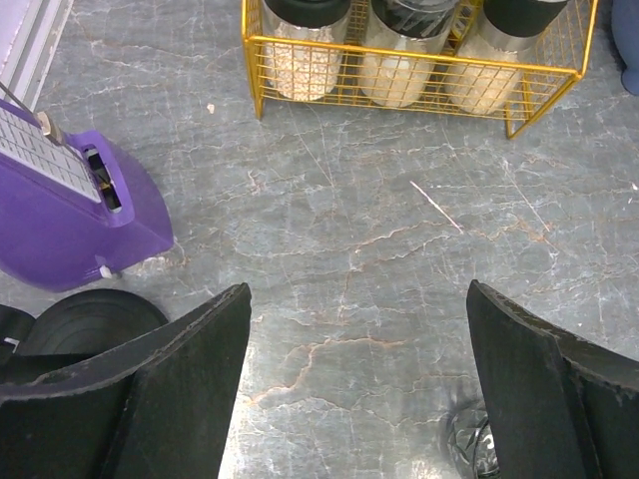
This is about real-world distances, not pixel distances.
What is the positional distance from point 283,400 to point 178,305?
0.381ft

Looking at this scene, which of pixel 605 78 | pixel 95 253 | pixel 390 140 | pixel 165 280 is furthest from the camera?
pixel 605 78

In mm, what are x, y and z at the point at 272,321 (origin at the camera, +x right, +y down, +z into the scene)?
(-39, 69, 367)

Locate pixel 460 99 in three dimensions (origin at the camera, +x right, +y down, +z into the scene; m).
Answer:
(0.124, -0.123, 0.366)

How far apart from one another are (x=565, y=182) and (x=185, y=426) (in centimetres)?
43.4

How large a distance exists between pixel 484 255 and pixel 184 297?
0.882ft

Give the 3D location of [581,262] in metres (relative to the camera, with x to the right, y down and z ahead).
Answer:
(0.254, 0.023, 0.391)

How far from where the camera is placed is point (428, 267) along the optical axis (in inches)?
15.13

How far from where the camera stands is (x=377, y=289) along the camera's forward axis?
37.8cm

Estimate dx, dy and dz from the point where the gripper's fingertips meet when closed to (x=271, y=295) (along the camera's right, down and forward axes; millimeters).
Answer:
(-54, 28, 225)

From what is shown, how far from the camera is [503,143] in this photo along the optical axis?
42.1 centimetres

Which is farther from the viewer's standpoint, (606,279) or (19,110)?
(606,279)

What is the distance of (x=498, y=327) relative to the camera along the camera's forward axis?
0.361 feet

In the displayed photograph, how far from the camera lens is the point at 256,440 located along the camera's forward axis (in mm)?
343

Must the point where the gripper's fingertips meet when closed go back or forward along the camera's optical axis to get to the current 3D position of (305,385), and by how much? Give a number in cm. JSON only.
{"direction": "forward", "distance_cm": 20.7}

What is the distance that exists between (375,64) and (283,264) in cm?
18.3

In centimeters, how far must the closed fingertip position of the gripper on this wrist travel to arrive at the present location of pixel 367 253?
23.9

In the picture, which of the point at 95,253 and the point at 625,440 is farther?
the point at 95,253

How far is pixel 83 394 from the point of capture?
0.211 ft

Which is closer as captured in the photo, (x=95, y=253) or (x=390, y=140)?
(x=95, y=253)

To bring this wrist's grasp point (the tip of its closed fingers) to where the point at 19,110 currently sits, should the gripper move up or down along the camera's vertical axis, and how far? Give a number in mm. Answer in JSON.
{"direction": "up", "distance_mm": 97}

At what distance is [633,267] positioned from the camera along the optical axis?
0.392m

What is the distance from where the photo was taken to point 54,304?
13.80 inches

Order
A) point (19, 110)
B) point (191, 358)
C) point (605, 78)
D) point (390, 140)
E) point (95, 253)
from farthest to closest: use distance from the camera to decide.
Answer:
point (605, 78) → point (390, 140) → point (95, 253) → point (19, 110) → point (191, 358)

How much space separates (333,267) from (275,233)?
6.1 cm

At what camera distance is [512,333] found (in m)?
0.100

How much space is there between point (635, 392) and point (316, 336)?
31.9 centimetres
